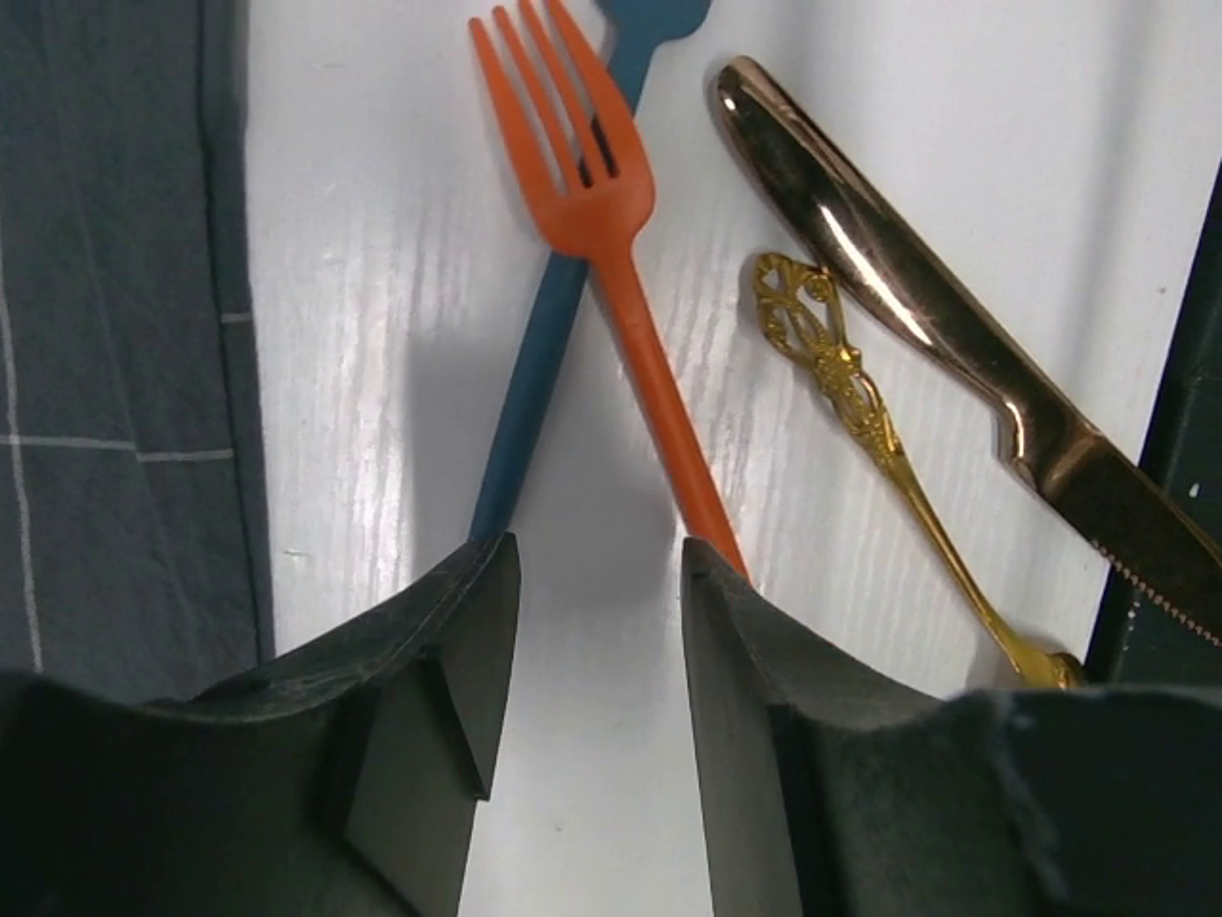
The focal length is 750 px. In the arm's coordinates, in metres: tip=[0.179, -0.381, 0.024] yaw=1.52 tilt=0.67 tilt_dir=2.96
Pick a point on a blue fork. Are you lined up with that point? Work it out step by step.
Blue fork: at (531, 400)
Where the gripper would land if it went straight down: (592, 528)
Offset right in the picture: about -0.012 m
Offset up in the picture: about 0.028 m
Picture right, in the arm's axes = (cos(yaw), sin(yaw)) = (cos(1.52), sin(1.52)) = (0.051, 0.999)
Picture up, in the arm's axes = (-sin(yaw), cos(yaw)) = (-0.999, 0.051)
Move = offset right * picture right + offset up * picture up = -0.012 * (0.051, 0.999) + 0.028 * (-0.999, 0.051) = (-0.029, -0.011) m
Goal = tip + move = (0.179, -0.381) + (-0.029, -0.011) = (0.150, -0.392) m
Length of the move = sqrt((-0.029)^2 + (-0.011)^2) = 0.031 m
Lined up (within 0.02 m)? 0.031 >= 0.02, so no
